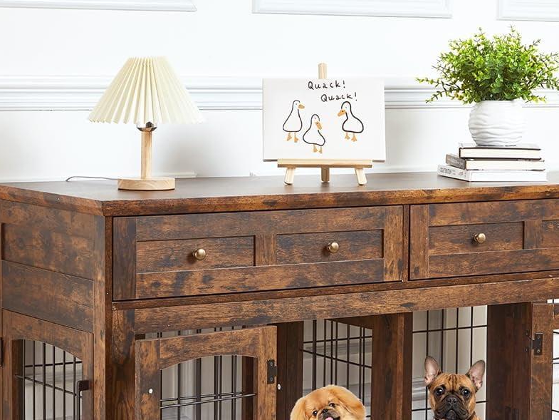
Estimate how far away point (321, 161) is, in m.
2.771
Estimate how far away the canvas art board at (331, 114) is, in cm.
276.6
